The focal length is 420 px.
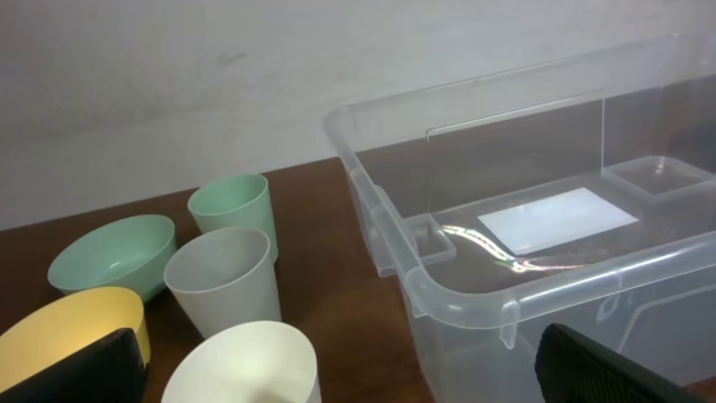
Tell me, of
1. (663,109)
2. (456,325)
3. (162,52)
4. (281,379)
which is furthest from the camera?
(162,52)

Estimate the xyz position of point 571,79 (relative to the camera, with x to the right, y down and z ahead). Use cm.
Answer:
(21.0, -12.0, 41.3)

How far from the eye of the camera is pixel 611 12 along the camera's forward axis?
61.9 centimetres

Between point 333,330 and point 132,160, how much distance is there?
16.69 inches

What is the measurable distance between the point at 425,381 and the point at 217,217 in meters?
0.214

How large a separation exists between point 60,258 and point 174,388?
10.49 inches

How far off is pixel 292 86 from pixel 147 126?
0.210 metres

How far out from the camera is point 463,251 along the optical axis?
0.387 metres

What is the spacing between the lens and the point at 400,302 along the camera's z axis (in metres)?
0.351

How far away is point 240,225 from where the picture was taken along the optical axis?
0.367 meters

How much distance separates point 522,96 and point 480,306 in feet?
1.026

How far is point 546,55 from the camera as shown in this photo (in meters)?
0.631

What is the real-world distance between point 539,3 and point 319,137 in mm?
367

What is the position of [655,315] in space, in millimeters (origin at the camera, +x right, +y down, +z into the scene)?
(142, 54, 200)

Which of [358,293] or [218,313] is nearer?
[218,313]

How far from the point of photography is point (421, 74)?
60.8 cm

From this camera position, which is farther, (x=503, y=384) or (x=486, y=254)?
(x=486, y=254)

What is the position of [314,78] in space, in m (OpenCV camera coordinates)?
(-0.061, -0.172, 0.580)

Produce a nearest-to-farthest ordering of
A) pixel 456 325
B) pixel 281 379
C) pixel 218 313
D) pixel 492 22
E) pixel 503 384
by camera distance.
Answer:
pixel 456 325, pixel 503 384, pixel 281 379, pixel 218 313, pixel 492 22

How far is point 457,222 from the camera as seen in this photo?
1.406ft

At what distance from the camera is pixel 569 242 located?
37.6cm

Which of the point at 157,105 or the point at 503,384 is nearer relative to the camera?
the point at 503,384

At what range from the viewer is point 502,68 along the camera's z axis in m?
0.627
